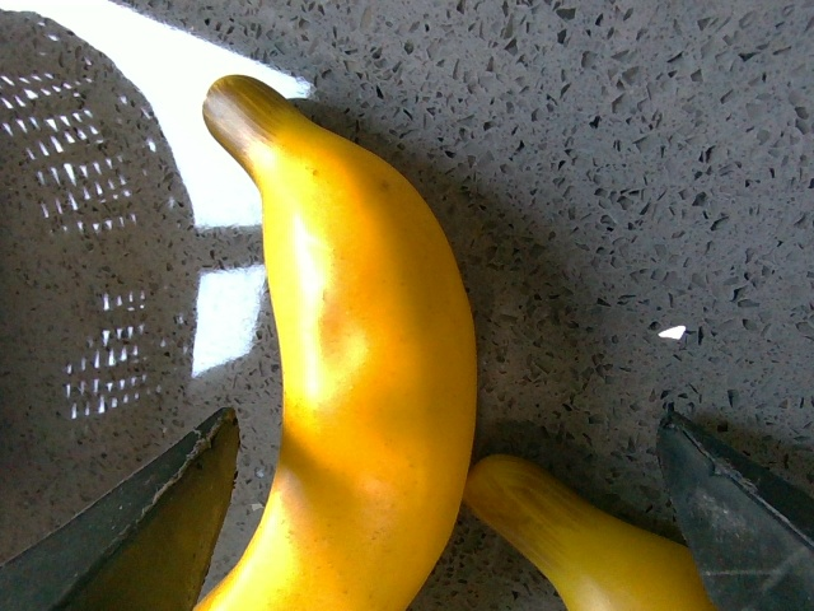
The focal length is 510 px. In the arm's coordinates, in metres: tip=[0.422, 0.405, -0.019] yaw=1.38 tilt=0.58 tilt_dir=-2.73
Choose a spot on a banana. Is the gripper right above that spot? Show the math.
Banana: pixel (372, 306)
Going straight down, the gripper lands at: (446, 425)
Gap right in the picture ≈ -0.010 m
Gap up in the picture ≈ 0.024 m
Picture right, in the arm's axes = (cos(yaw), sin(yaw)) = (cos(1.38), sin(1.38)) = (0.190, 0.982)
Picture up, in the arm's axes = (-sin(yaw), cos(yaw)) = (-0.982, 0.190)
Move = gap right × picture right + gap up × picture up = -0.010 × (0.190, 0.982) + 0.024 × (-0.982, 0.190) = (-0.025, -0.005) m
Goal = tip + move = (0.422, 0.405) + (-0.025, -0.005) = (0.397, 0.400) m
Length of the move = √((-0.025)² + (-0.005)²) = 0.025 m
Lined up (within 0.02 m)? 0.025 ≥ 0.02, so no
